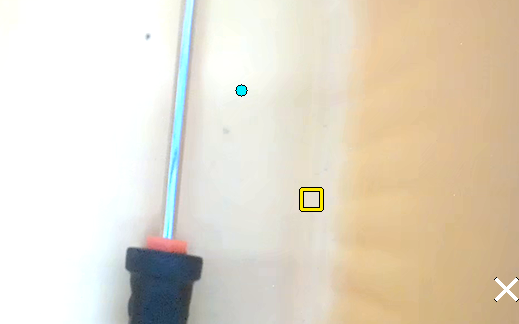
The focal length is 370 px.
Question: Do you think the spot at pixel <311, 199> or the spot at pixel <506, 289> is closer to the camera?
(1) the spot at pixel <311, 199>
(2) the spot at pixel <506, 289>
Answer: (2)

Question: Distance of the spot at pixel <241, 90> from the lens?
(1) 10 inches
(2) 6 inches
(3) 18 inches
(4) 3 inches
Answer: (2)

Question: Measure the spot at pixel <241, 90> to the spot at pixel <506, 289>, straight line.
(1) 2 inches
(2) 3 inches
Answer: (2)

